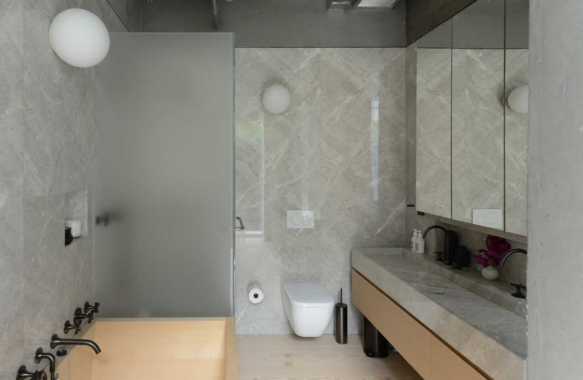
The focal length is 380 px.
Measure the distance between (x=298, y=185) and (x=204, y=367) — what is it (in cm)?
161

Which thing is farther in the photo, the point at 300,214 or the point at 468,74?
the point at 300,214

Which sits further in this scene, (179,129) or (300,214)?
(300,214)

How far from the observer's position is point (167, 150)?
6.05ft

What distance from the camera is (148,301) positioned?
6.22 feet

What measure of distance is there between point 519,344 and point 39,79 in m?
1.98

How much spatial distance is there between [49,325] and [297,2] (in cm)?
279

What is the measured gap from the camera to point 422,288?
7.22 ft

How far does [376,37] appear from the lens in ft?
10.4

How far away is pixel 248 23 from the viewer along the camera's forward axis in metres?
2.98

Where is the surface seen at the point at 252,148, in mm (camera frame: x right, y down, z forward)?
(-329, -333, 3025)

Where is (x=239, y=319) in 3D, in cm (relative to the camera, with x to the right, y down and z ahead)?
(-43, 103, 310)

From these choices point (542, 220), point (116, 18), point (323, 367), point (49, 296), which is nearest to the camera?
point (542, 220)

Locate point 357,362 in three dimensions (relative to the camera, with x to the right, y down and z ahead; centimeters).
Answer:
(43, 119, 282)

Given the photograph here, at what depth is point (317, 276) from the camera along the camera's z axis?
3163 mm

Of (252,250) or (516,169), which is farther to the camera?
(252,250)

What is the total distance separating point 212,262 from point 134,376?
2.16ft

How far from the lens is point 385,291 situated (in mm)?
2585

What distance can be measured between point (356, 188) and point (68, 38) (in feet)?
7.76

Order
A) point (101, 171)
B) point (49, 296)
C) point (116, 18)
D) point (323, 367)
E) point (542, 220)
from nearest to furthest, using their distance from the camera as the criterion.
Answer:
point (542, 220) < point (49, 296) < point (101, 171) < point (116, 18) < point (323, 367)

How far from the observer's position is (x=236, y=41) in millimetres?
2996

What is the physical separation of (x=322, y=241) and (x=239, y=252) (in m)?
0.67

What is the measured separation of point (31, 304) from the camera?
130 cm
